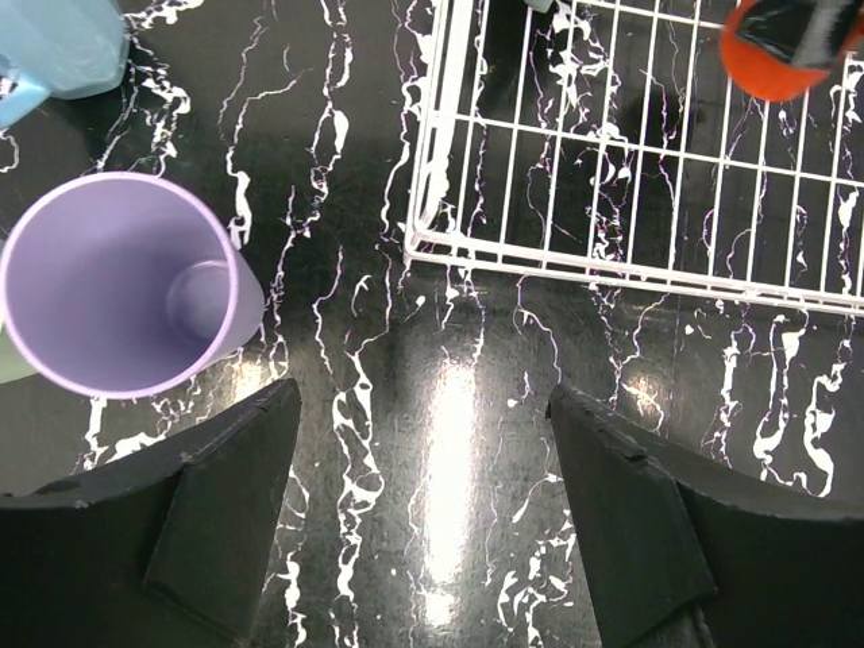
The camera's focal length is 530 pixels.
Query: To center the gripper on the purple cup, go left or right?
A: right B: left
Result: B
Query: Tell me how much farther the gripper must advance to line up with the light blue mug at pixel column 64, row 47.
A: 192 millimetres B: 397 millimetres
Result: A
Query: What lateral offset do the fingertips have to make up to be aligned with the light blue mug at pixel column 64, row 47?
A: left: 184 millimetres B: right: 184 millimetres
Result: A
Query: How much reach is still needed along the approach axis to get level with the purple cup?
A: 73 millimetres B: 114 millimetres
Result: B
